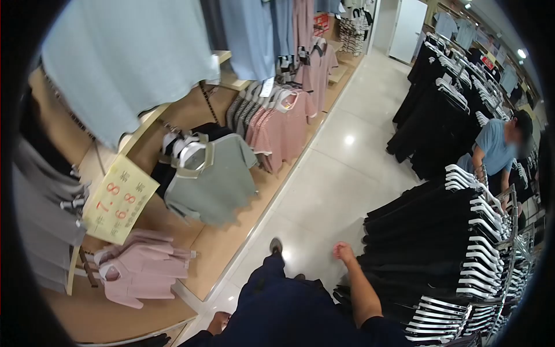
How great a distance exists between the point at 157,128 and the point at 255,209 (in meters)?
1.14

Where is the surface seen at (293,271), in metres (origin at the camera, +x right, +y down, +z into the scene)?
(0.092, 0.904, 1.382)

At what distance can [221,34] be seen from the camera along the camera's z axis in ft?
1.81

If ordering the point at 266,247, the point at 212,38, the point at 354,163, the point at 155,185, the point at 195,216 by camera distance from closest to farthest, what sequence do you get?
the point at 155,185
the point at 212,38
the point at 195,216
the point at 266,247
the point at 354,163

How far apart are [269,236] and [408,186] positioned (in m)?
1.59

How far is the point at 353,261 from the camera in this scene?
597 millimetres

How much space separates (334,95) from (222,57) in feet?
6.97

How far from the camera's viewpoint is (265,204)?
160.9cm

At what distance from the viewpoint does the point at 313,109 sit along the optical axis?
4.461 feet

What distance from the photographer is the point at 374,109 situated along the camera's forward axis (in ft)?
7.07

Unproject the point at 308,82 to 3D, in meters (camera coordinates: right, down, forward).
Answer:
(0.191, -0.641, 1.189)

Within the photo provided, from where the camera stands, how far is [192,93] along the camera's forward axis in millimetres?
761

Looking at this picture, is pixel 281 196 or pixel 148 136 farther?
pixel 281 196

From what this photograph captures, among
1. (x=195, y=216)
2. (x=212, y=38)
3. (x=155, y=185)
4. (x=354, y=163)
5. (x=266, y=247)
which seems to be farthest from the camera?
(x=354, y=163)

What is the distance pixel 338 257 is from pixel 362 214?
1044 mm

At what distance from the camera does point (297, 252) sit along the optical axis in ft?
4.78

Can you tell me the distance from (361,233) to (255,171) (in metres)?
1.17

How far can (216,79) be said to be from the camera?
46.0 centimetres

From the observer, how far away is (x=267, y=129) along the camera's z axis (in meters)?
1.04

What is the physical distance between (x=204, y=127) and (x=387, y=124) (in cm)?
223.7

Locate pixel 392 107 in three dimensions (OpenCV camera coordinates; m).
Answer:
(1.673, -0.938, 2.203)

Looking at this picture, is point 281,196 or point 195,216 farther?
point 281,196

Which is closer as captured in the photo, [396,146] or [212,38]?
[212,38]
